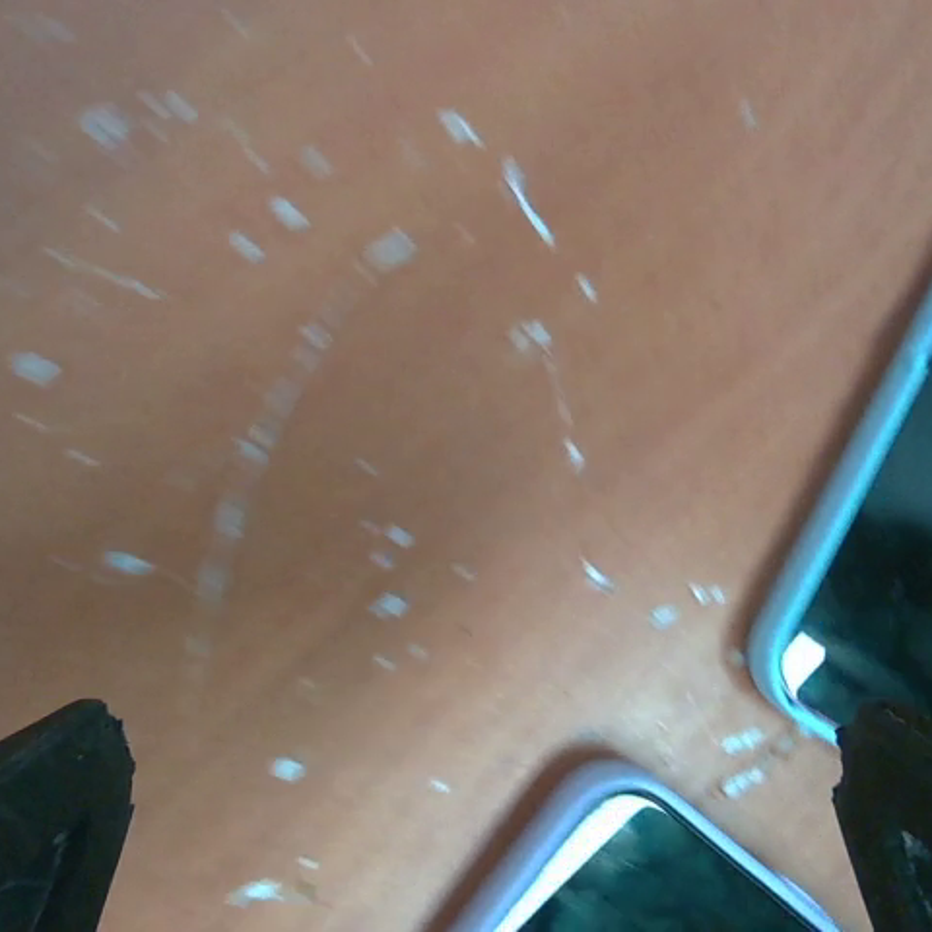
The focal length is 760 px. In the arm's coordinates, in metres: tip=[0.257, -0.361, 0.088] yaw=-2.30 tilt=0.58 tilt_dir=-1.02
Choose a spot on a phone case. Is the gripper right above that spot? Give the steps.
Phone case: pixel (777, 622)
Where the gripper would land: (421, 664)
Offset right in the picture ≈ 0.081 m
Offset up in the picture ≈ 0.009 m
Picture right, in the arm's axes = (cos(yaw), sin(yaw)) = (cos(-2.30), sin(-2.30)) = (-0.666, -0.746)
Picture up, in the arm's axes = (-sin(yaw), cos(yaw)) = (0.746, -0.666)
Move = offset right · picture right + offset up · picture up = 0.081 · (-0.666, -0.746) + 0.009 · (0.746, -0.666) = (-0.047, -0.066) m
Target = tip + move = (0.257, -0.361) + (-0.047, -0.066) = (0.210, -0.427) m
Length of the move = √((-0.047)² + (-0.066)²) = 0.081 m
Lined up (within 0.02 m)? 0.081 ≥ 0.02, so no
